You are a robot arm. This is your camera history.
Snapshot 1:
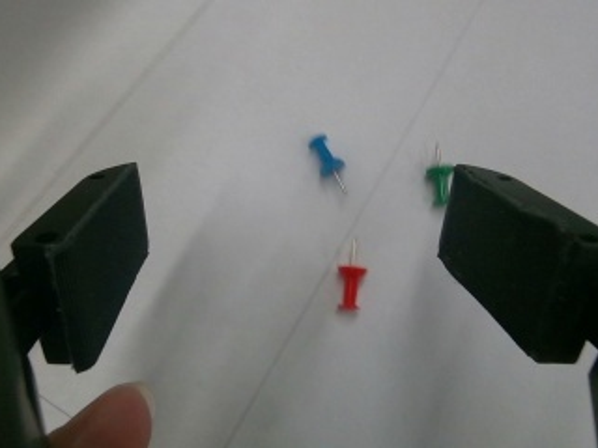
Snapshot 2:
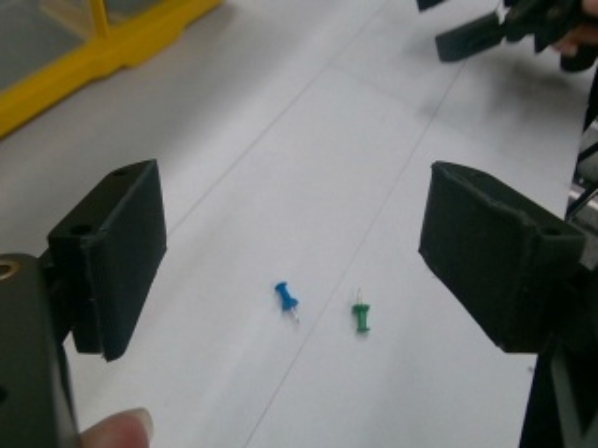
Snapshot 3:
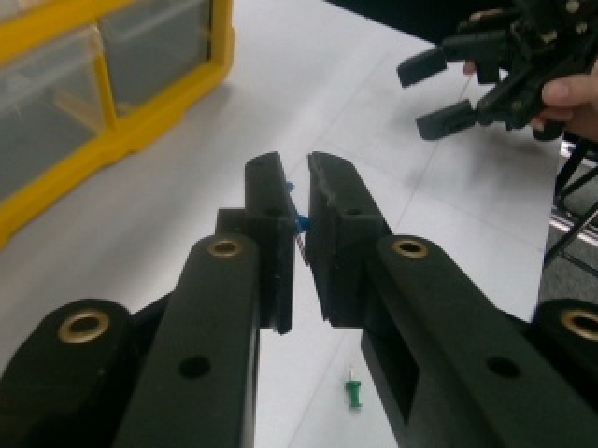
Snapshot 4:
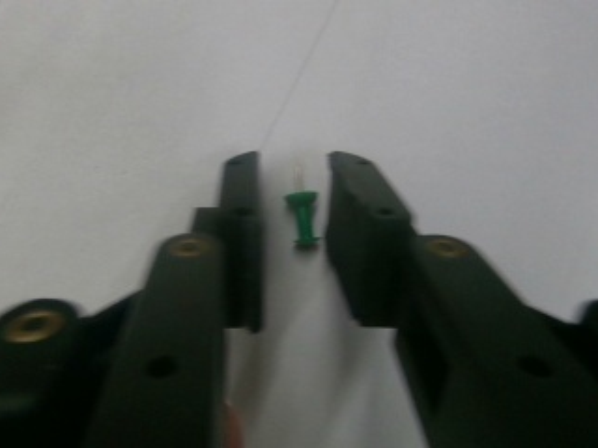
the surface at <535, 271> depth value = 11.7 cm
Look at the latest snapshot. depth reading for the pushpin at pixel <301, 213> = 10.9 cm
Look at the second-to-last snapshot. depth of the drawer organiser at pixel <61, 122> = 24.3 cm
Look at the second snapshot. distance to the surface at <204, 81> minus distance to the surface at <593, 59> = -5.0 cm
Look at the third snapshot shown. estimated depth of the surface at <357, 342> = 25.3 cm
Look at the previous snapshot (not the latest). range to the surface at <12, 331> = 21.2 cm
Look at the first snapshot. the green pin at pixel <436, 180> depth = 14.4 cm
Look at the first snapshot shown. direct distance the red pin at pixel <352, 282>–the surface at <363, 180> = 3.7 cm
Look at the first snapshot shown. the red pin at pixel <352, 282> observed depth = 13.2 cm
